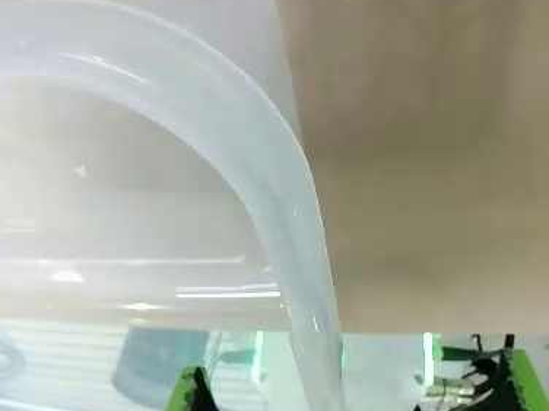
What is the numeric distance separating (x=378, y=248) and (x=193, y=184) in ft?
0.26

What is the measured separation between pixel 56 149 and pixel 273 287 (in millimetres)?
115

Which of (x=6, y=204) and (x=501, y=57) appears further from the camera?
(x=6, y=204)

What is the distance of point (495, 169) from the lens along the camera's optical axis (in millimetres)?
181

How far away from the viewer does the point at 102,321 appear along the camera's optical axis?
281 mm

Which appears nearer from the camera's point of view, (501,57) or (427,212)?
(501,57)

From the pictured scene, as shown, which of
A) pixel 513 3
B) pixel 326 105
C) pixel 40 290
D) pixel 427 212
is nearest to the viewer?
pixel 513 3

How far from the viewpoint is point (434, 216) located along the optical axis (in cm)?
20.1

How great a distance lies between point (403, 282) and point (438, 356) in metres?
0.23

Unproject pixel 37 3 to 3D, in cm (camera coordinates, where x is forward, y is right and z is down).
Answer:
(15.5, -7.9, -6.7)

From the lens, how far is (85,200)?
22.1 cm

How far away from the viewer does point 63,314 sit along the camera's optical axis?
0.28 metres

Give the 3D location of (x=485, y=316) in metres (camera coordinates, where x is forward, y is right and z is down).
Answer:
(0.240, 0.102, 0.054)

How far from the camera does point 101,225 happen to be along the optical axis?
0.755 ft

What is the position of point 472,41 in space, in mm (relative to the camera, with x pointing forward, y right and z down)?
(149, 59, -51)

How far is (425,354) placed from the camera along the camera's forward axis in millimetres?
398

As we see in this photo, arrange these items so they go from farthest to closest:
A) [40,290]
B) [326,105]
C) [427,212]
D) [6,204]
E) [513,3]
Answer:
[40,290], [6,204], [427,212], [326,105], [513,3]

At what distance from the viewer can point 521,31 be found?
14.3 cm

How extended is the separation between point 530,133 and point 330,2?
0.270ft

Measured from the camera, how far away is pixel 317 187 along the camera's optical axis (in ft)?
0.65

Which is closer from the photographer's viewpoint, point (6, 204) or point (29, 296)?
point (6, 204)

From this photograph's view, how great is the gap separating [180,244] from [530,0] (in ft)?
0.56

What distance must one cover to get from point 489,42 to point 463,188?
0.06m
